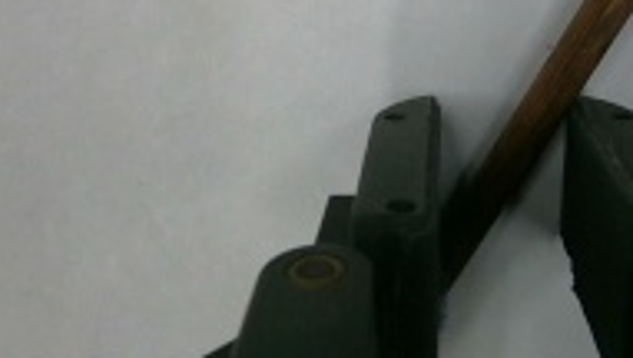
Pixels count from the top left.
* **the desk @ (157, 71) observed depth:** 11.0 centimetres
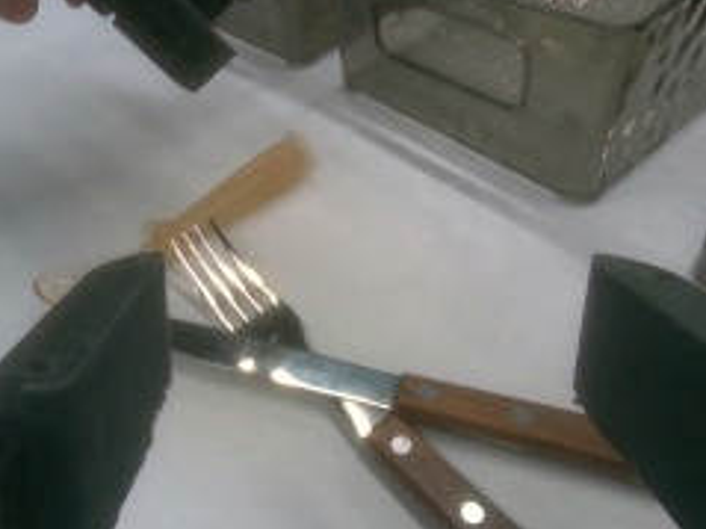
* **the wooden riveted handle @ (282, 338) observed depth:** 22.5 centimetres
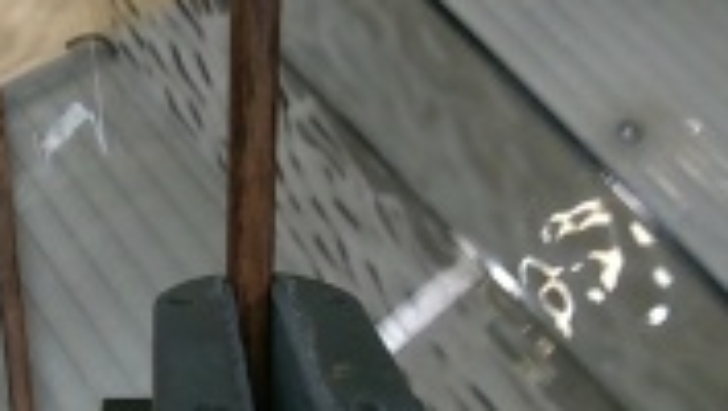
* **the point at (141, 34) observed depth:** 26.5 centimetres
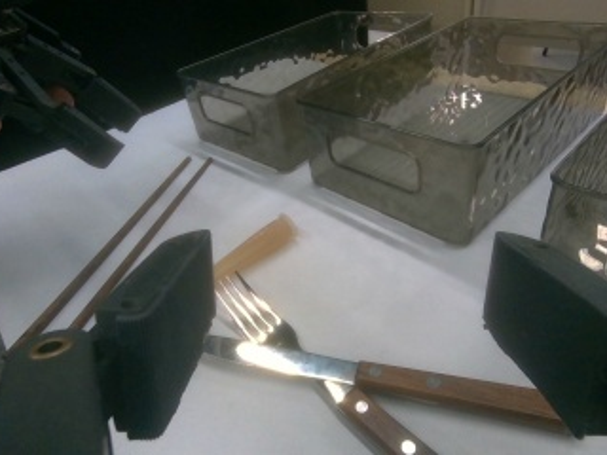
* **the point at (558, 321) observed depth:** 7.4 centimetres
